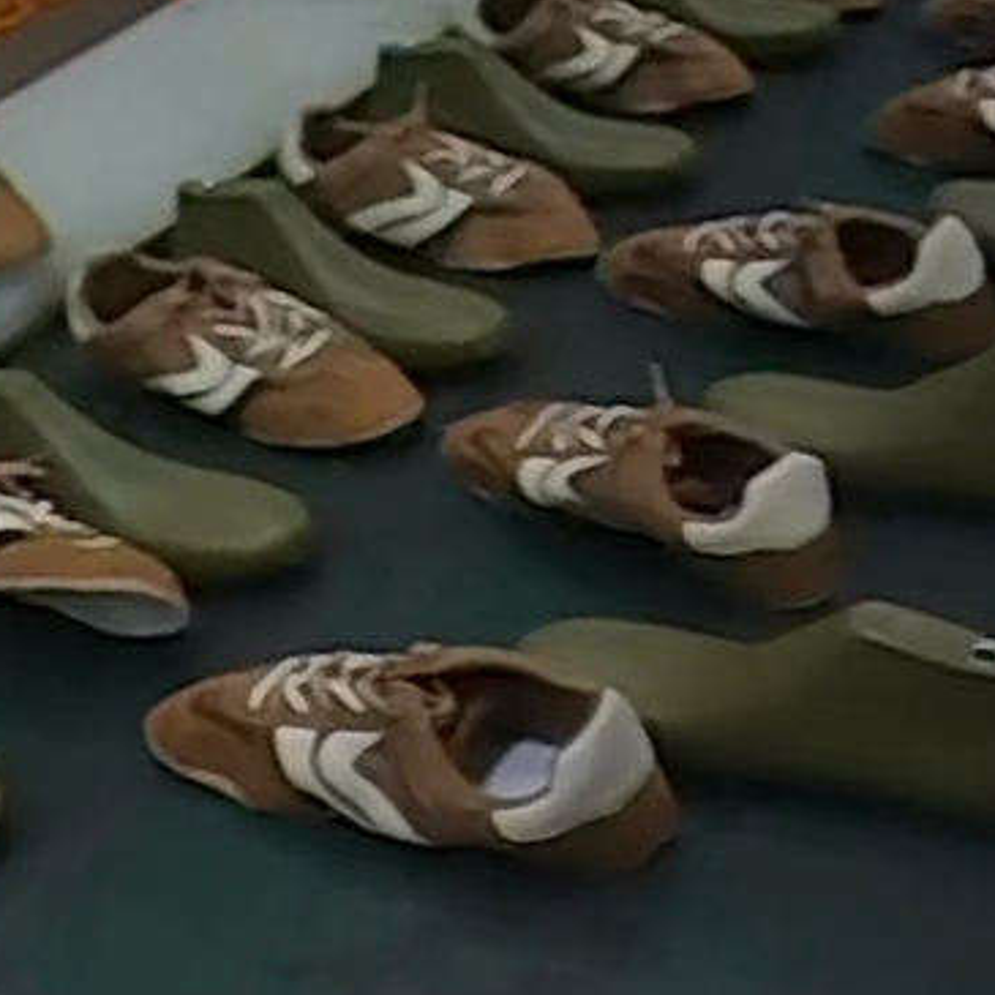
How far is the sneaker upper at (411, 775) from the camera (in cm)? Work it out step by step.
Opposite edges: (144, 717), (678, 802)
Physical span ≈ 25.3 cm
Span in pixels = √((678 - 144)² + (802 - 717)²) = 541 px
Focal length ≈ 1830 px
Depth = focal length × physical span / span in pixels = 1830 × 25.3 / 541 = 85.6 cm
